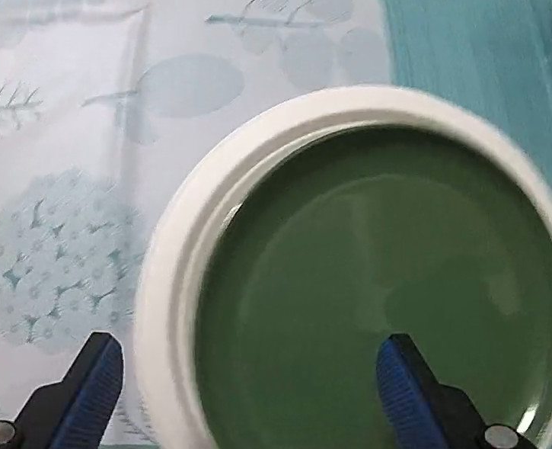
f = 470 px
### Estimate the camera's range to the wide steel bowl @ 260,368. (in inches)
I can't tell, because I don't see any wide steel bowl.

### camera to the white plate @ 164,316 distance pls
(in inches)
About 7.2in from the camera.

